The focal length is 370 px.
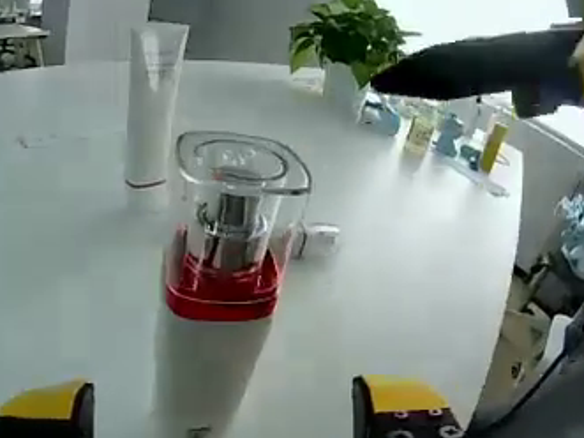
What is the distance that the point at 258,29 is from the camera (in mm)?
2713

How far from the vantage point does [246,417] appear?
20.1 cm

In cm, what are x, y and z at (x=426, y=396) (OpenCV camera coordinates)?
(4.1, 5.0, 9.4)

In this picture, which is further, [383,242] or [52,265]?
[383,242]

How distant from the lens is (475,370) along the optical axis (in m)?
0.283

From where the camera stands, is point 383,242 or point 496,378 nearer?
point 383,242

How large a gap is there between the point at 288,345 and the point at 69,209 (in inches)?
9.68

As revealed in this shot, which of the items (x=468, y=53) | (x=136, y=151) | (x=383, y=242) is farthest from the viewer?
(x=383, y=242)

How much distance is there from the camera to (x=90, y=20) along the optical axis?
2.126 metres

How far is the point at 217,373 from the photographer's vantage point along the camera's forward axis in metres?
0.128

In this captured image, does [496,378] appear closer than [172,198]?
No

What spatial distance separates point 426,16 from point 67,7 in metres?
2.446

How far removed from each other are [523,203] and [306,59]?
170.4 cm

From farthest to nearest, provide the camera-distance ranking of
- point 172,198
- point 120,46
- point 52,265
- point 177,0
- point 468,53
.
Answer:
point 177,0
point 120,46
point 172,198
point 52,265
point 468,53

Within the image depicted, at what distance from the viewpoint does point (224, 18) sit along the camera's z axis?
2.826 m

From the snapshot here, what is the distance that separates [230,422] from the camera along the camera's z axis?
15.9 cm

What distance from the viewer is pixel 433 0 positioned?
2023 millimetres

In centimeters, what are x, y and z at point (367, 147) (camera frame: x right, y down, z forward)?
(16.1, -14.6, 75.8)

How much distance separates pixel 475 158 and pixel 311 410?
937mm

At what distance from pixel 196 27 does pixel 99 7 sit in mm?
1031

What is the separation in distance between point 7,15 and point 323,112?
495.6 cm

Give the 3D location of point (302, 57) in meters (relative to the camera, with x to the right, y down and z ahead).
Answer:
(0.050, -0.516, 1.126)

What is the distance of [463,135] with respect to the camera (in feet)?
4.561
